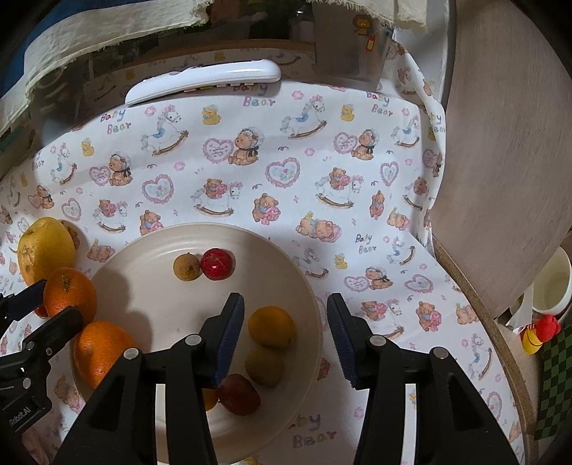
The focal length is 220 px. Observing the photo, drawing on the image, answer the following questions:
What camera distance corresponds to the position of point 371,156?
0.226 metres

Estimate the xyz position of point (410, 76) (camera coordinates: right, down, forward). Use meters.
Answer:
(0.151, -0.198, 0.176)

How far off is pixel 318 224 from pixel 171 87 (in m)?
0.202

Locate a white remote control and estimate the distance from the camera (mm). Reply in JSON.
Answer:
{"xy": [204, 81], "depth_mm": 131}

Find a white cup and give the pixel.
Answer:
(552, 283)

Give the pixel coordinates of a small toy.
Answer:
(540, 333)

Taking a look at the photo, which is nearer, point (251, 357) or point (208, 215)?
point (251, 357)

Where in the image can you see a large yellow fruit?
[45, 250]

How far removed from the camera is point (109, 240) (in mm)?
200

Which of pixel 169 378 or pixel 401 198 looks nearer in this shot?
pixel 169 378

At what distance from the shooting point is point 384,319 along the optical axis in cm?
17.0

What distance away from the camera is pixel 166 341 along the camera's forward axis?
0.433ft

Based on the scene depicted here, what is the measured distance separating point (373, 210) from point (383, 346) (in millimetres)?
198

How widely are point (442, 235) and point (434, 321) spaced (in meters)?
0.127

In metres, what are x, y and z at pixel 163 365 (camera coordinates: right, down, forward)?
(-0.045, 0.046, 0.062)

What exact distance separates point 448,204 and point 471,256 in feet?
0.230

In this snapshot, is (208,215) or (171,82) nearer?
(171,82)

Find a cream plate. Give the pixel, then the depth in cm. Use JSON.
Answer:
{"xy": [143, 265], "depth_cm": 17.1}

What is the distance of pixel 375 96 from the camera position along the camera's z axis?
0.180m

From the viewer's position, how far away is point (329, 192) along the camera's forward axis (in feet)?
0.765

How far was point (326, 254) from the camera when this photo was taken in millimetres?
239

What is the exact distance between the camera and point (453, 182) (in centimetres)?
20.0
